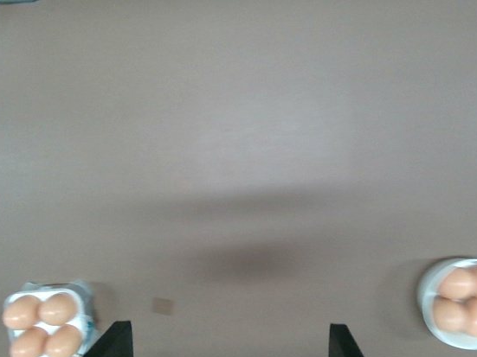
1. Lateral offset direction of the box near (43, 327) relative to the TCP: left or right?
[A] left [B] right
[A]
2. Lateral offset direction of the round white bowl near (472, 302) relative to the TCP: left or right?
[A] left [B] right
[B]
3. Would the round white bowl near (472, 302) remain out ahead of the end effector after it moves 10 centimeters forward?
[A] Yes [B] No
[A]
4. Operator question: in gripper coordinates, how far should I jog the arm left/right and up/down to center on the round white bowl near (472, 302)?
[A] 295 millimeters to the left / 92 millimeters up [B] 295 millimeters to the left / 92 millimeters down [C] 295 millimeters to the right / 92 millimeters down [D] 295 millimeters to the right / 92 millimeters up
[C]
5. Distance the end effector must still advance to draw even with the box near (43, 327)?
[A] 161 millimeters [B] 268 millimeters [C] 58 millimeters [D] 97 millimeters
[B]
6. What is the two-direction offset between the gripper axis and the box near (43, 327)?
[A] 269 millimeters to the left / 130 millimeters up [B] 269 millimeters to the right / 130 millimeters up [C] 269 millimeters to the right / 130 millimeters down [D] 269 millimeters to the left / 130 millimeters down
[D]
